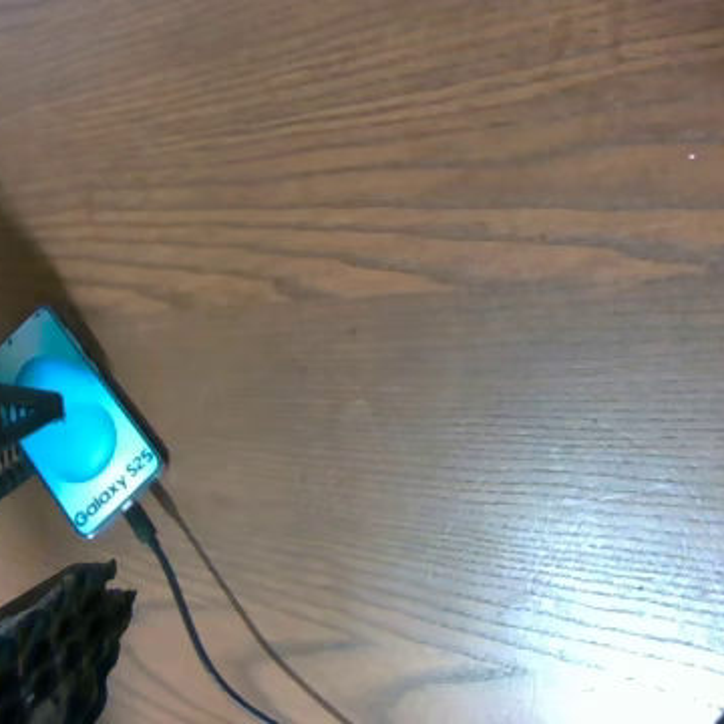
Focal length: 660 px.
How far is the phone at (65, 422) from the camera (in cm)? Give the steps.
Physical span ≈ 6.6 cm
Endpoints: (26, 453), (113, 386)
Apparent span = √((113 − 26)² + (453 − 386)²) = 110 px
Distance = focal length × physical span / apparent span = 660 × 6.6 / 110 = 39.6 cm
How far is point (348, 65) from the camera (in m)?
0.31
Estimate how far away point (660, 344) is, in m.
0.26
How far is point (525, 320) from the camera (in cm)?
28.2
